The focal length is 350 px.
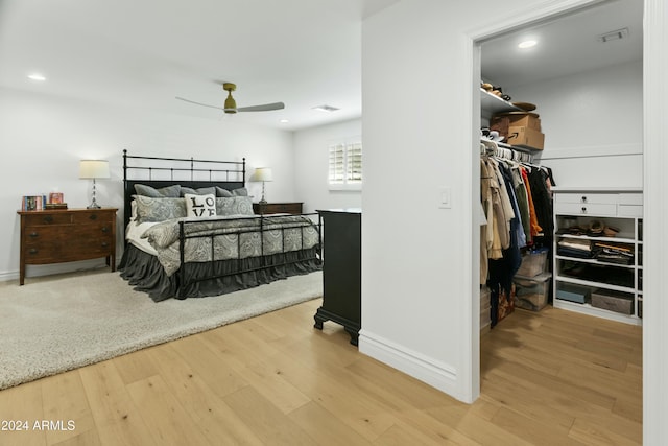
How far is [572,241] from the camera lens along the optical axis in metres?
3.31

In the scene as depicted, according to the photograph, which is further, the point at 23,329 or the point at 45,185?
the point at 45,185

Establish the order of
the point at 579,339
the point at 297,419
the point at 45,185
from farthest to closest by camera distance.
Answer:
the point at 45,185 → the point at 579,339 → the point at 297,419

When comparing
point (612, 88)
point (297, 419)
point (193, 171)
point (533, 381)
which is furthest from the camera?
point (193, 171)

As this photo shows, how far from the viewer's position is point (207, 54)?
3.23 m

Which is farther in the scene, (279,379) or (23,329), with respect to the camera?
(23,329)

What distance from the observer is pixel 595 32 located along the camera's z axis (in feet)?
8.77

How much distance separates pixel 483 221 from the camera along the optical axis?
2109mm

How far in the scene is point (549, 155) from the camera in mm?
3719

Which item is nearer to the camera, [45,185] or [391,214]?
[391,214]

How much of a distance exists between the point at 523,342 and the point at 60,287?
15.4 ft

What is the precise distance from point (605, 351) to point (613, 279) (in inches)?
41.2

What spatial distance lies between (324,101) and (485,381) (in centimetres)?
401

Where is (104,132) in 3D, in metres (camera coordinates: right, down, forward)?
(-3.24, -1.29, 5.03)

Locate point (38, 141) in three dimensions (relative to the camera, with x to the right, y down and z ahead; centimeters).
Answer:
(-378, -104, 454)

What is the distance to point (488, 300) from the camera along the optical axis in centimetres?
289

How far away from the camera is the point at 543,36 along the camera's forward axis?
2.71 meters

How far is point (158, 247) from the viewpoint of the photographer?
3.61 meters

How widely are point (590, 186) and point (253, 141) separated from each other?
5.26 meters

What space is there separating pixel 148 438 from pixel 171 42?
286 cm

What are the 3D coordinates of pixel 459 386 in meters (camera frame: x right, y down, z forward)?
(0.67, 0.87, 1.89)

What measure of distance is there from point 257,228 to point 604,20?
3593mm

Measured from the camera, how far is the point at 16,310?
3.21 m
